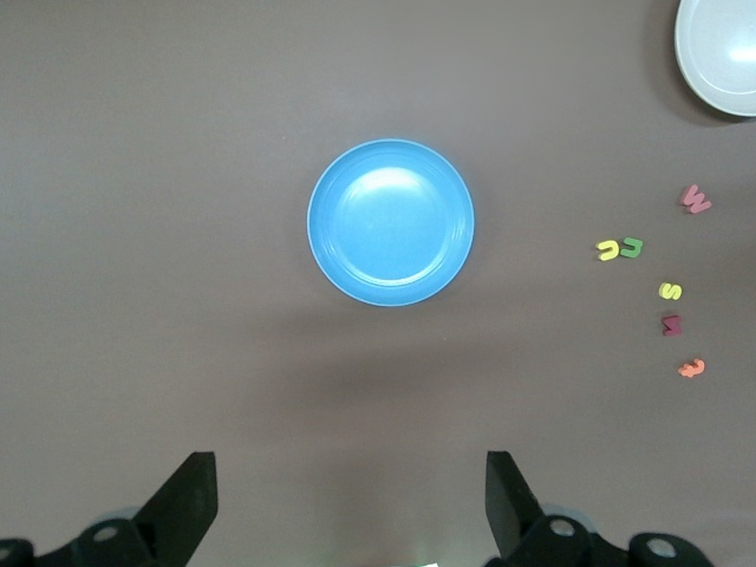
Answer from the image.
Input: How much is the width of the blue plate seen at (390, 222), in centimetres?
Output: 19.7 cm
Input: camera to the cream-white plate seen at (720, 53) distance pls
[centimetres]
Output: 52.1 cm
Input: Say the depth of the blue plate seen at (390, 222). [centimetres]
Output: 56.0 cm
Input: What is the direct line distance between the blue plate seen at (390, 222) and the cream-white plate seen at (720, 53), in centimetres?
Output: 42.5 cm
